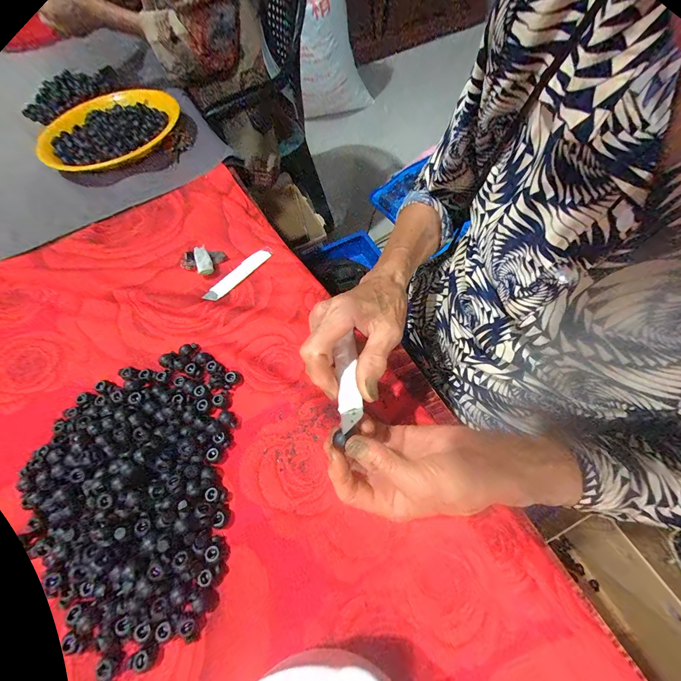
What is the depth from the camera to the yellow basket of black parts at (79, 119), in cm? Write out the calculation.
Edge pixels: (38, 158), (180, 107)
Real span across the line of sight ≈ 27.9 cm
Apparent span = √((180 − 38)² + (158 − 107)²) = 151 px
Focal length ≈ 300 px
Depth = focal length × real span / apparent span = 300 × 27.9 / 151 = 55.4 cm
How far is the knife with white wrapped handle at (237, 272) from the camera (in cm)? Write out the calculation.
Edge pixels: (208, 300), (267, 250)
Real span across the line of sight ≈ 10.3 cm
Apparent span = √((267 − 208)² + (300 − 250)²) = 77 px
Depth = focal length × real span / apparent span = 300 × 10.3 / 77 = 40.1 cm
